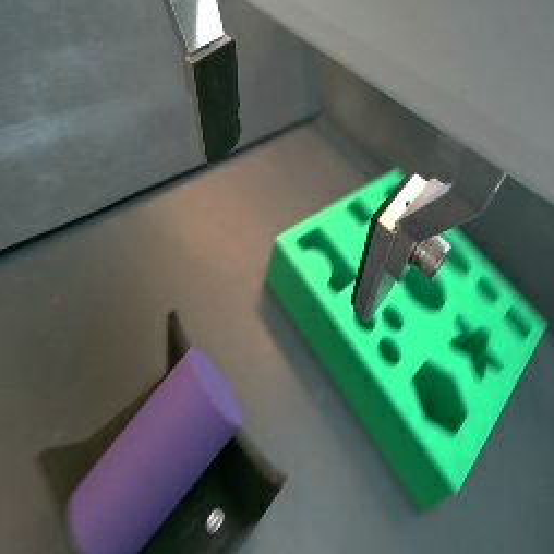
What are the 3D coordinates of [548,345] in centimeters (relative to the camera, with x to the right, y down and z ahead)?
(36.2, 6.9, 45.6)

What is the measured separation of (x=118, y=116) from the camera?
37.8cm

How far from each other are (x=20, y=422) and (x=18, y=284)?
0.103m

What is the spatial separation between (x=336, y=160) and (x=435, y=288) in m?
0.231

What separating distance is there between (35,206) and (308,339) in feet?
0.949

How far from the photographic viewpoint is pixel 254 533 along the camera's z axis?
10.21 inches

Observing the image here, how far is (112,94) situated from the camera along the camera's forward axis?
374 mm

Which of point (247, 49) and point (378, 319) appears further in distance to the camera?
point (247, 49)

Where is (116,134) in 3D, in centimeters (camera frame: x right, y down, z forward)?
(-18.0, -12.0, 37.6)

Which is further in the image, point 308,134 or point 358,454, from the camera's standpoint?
point 308,134

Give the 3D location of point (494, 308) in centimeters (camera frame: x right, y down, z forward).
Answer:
(24.5, 2.7, 38.5)

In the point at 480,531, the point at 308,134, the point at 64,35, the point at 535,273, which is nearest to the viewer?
the point at 480,531

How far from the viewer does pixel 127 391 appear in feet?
0.938

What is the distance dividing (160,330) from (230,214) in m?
0.149

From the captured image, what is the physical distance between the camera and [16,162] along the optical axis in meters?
0.317

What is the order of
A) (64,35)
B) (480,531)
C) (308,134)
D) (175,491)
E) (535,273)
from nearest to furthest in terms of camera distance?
(175,491)
(480,531)
(64,35)
(535,273)
(308,134)

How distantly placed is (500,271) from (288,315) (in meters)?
0.324

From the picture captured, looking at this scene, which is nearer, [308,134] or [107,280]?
[107,280]

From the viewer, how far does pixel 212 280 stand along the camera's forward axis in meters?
0.367

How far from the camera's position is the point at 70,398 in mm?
272

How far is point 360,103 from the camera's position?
55.6 cm

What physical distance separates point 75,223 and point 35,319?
94mm

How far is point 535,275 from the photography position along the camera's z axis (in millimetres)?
458
